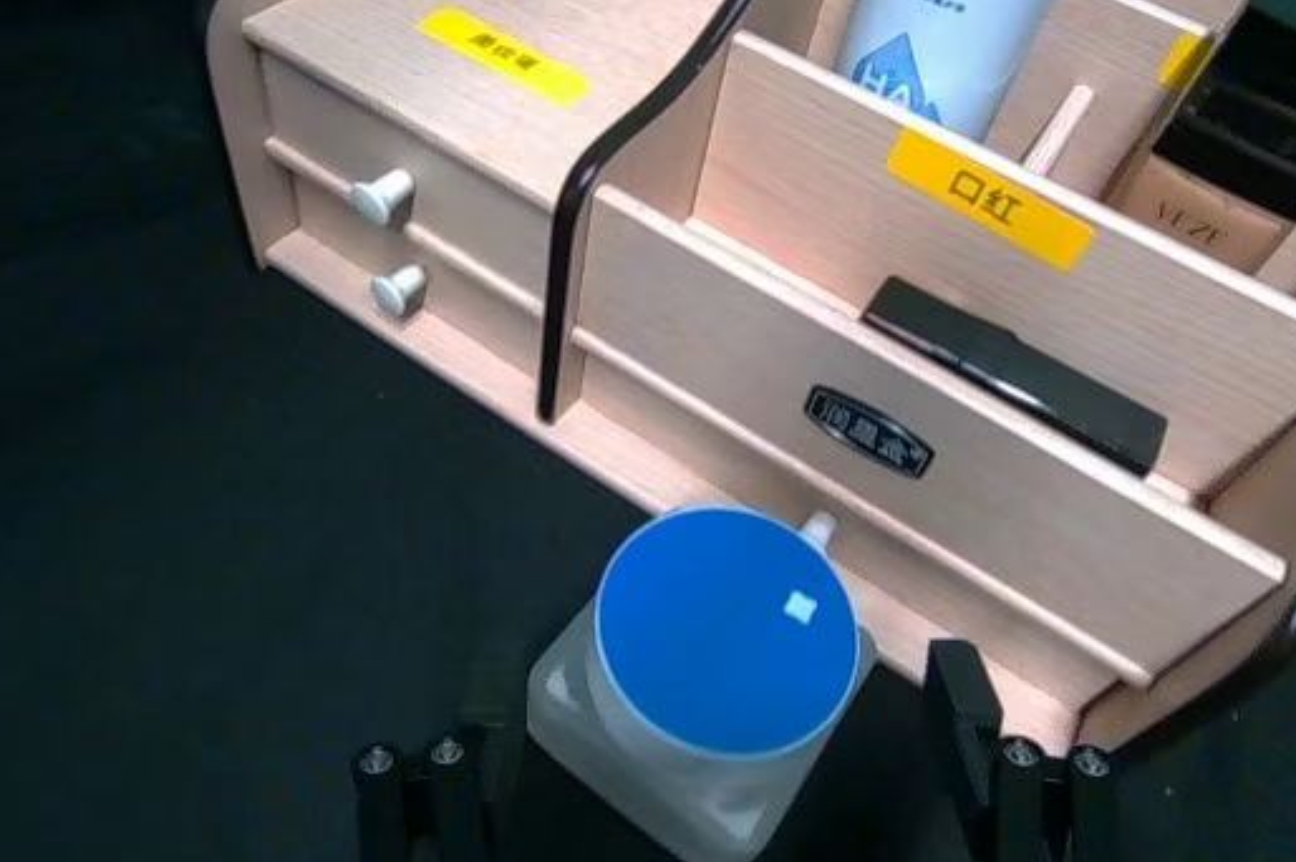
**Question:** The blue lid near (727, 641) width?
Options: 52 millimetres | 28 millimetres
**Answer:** 52 millimetres

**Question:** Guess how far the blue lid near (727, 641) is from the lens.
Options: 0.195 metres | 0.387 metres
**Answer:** 0.195 metres

